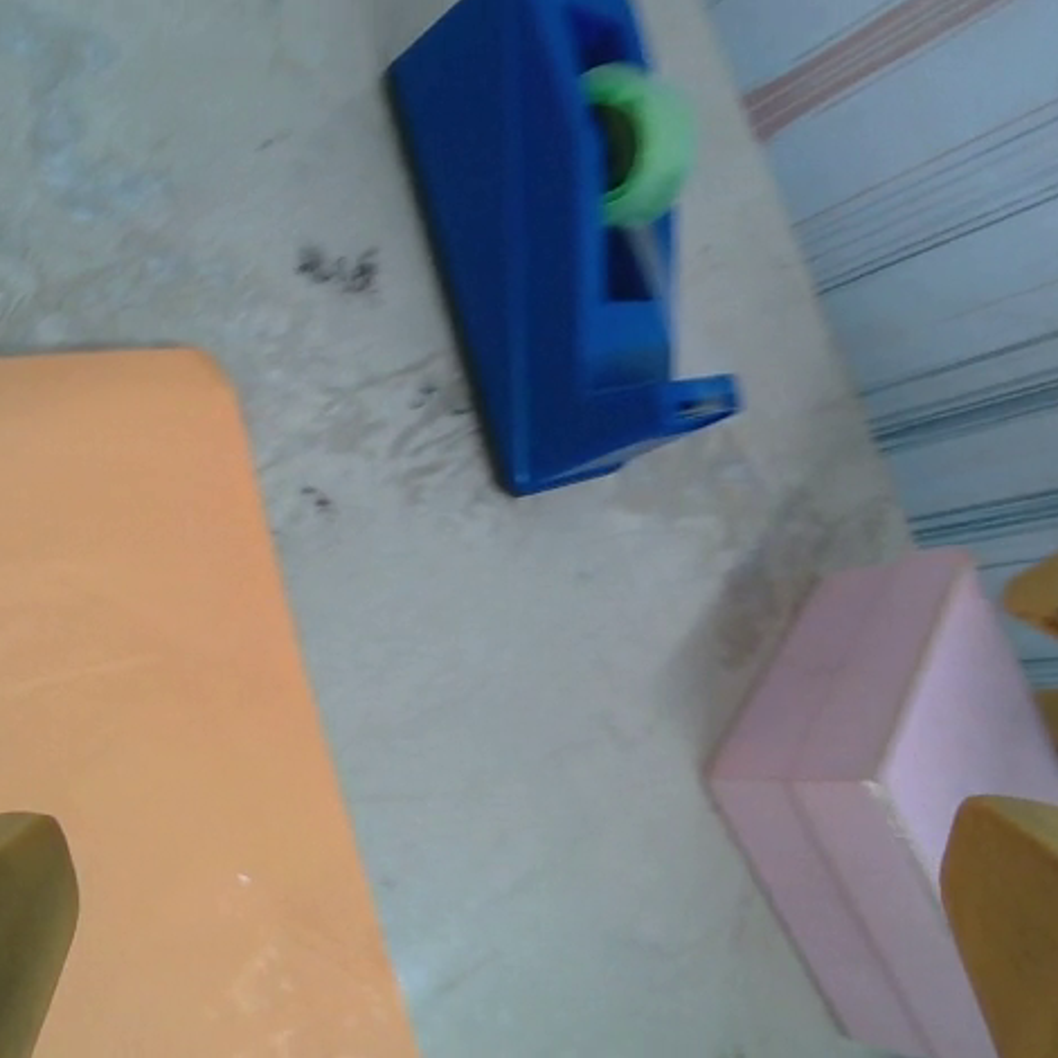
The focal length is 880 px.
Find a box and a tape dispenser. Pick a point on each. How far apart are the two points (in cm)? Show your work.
Box: at (883, 820), depth ≈ 29.3 cm
Tape dispenser: at (557, 235), depth ≈ 26.0 cm
Offset across the image ≈ 21.7 cm
Depth offset = 29.3 − 26.0 = 3.3 cm
Distance = √(offset across the image² + depth offset²) = √(21.7² + 3.3²) = 21.9 cm
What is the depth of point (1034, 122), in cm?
46.1
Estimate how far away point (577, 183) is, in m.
0.253
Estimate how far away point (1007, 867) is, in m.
0.083
